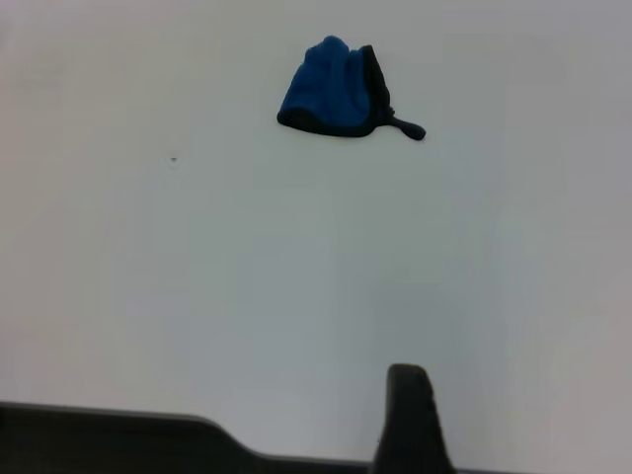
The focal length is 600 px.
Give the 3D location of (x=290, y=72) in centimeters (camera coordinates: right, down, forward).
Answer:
(-2.1, -18.1, 64.2)

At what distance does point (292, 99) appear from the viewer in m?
0.607

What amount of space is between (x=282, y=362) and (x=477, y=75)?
1.186 ft

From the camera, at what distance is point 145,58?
2.171 ft

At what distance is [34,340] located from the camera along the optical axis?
51.1 cm

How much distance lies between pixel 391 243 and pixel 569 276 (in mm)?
151

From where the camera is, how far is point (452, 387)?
472 millimetres

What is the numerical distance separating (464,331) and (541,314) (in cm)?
6.5

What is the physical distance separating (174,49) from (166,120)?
0.100 m

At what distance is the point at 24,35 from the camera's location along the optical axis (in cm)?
69.0

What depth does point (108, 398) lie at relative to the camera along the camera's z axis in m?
0.484

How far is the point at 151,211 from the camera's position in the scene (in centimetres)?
56.6

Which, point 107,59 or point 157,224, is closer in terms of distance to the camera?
point 157,224

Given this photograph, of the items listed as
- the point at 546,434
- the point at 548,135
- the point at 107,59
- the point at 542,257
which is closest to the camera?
the point at 546,434

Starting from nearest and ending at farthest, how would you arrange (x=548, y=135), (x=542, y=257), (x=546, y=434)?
(x=546, y=434) → (x=542, y=257) → (x=548, y=135)

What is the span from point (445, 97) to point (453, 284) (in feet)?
0.691

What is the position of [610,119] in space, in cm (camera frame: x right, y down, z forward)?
(29.2, -11.9, 59.0)

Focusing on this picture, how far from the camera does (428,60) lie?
0.640 meters

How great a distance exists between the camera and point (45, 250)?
0.552 m

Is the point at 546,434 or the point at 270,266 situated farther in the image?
the point at 270,266

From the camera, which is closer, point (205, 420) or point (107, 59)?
point (205, 420)

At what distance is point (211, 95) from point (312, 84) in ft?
0.355

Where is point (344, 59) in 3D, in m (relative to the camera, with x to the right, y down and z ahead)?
(0.034, -0.185, 0.612)
